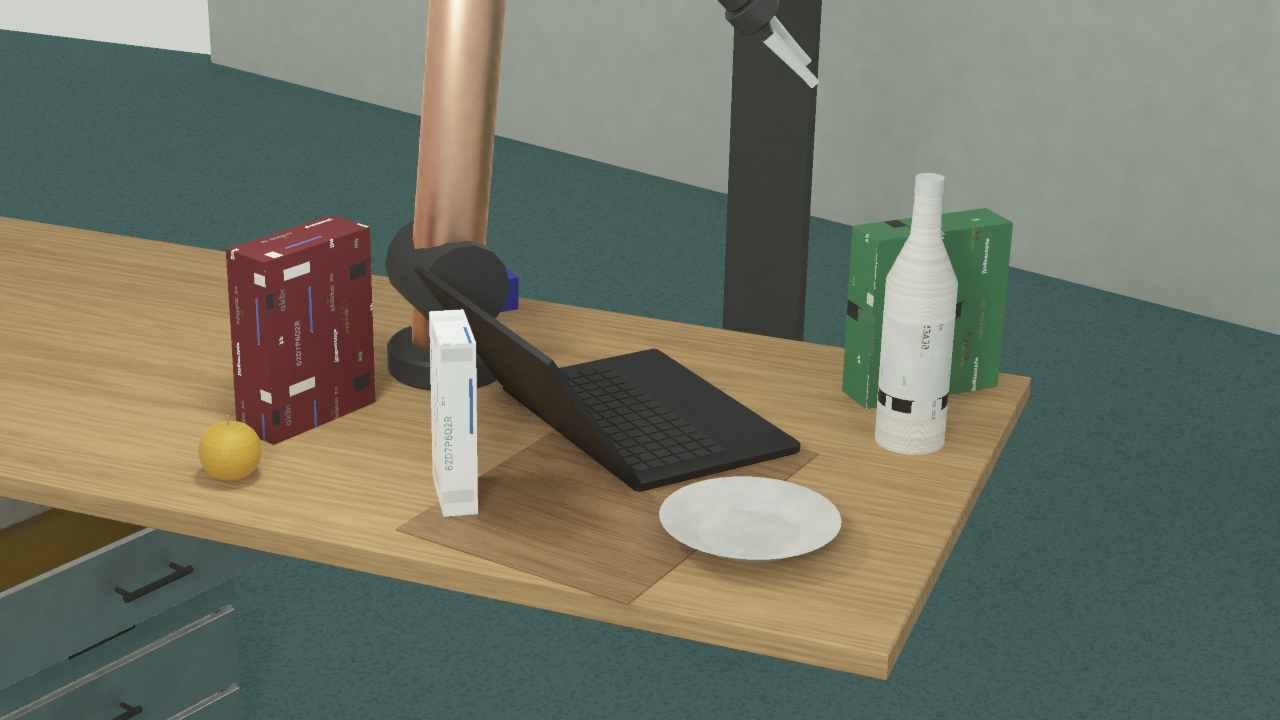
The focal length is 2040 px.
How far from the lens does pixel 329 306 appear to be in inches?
86.88

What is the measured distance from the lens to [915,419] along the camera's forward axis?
219.1 centimetres

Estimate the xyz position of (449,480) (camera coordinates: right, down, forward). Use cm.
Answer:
(-18.9, 12.0, 203.0)

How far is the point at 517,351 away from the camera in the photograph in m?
2.07

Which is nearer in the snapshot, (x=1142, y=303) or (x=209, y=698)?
(x=209, y=698)

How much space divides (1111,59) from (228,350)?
3.31 meters

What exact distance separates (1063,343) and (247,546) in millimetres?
3333

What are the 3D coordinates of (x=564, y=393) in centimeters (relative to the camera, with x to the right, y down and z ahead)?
(-7.5, 3.3, 202.5)

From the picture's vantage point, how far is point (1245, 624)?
3.77 m

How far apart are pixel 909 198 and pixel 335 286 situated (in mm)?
3660

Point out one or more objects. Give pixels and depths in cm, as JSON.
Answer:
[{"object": "bottle", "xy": [918, 332], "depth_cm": 215.2}, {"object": "laptop", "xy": [628, 402], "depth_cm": 228.3}]

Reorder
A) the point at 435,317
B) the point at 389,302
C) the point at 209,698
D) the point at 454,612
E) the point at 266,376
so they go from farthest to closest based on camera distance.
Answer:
1. the point at 454,612
2. the point at 209,698
3. the point at 389,302
4. the point at 266,376
5. the point at 435,317

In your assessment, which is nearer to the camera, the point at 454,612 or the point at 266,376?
the point at 266,376

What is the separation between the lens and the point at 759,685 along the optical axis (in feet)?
11.62

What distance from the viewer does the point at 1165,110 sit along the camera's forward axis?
5131 millimetres

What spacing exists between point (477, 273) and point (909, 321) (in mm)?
495

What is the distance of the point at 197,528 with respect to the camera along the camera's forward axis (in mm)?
2051

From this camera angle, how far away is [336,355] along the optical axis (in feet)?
7.33
